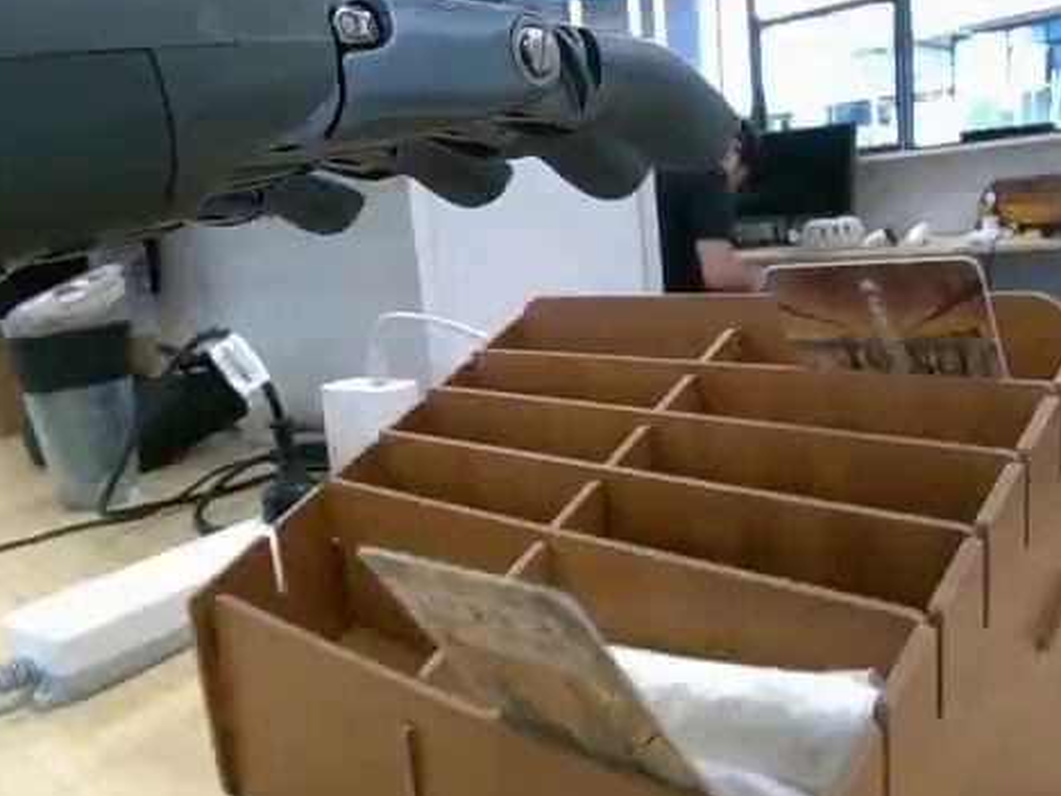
Moving the box seen at (792,518) toward the card: up or down, as seen in the picture? Up.
Is it left or right that the box seen at (792,518) needs to move in order to be horizontally centred in the image? Left.
